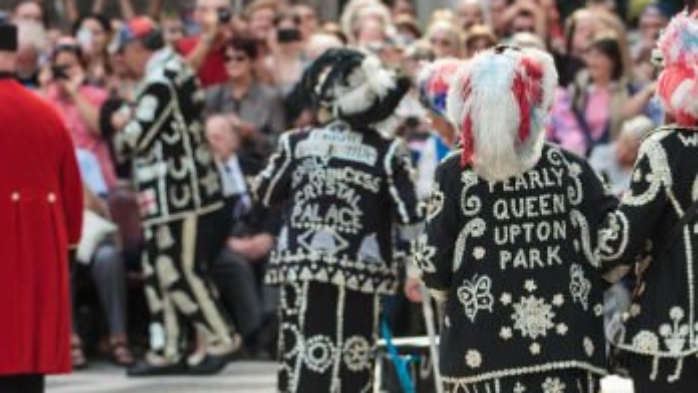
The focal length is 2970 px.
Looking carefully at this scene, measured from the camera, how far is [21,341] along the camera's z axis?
11.8 metres

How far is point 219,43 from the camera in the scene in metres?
17.8

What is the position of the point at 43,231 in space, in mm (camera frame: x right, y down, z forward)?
(-1229, 141, 11972)

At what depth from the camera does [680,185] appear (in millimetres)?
8472

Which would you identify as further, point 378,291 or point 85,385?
point 85,385

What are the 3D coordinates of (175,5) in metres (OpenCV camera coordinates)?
(-1.28, -1.41, 21.97)

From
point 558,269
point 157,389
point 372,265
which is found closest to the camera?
point 558,269

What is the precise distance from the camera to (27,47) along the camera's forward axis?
17.7 m

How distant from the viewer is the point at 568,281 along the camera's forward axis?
27.9 ft

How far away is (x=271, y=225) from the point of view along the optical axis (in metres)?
18.2

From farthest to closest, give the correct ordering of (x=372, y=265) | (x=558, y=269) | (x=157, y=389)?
(x=157, y=389), (x=372, y=265), (x=558, y=269)

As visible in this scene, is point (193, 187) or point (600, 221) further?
point (193, 187)

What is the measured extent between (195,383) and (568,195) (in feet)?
27.5

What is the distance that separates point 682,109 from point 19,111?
4.04 meters

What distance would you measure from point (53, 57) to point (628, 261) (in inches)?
398

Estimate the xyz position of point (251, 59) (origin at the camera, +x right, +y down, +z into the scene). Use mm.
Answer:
(-593, -838, 18156)

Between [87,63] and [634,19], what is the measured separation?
21.3 feet

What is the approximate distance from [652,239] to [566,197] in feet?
0.91

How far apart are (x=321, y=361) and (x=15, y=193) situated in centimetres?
148

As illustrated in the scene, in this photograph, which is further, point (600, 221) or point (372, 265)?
point (372, 265)

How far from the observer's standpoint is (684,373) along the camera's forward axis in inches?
330

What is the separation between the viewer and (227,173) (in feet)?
58.3

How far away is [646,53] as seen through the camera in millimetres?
19385
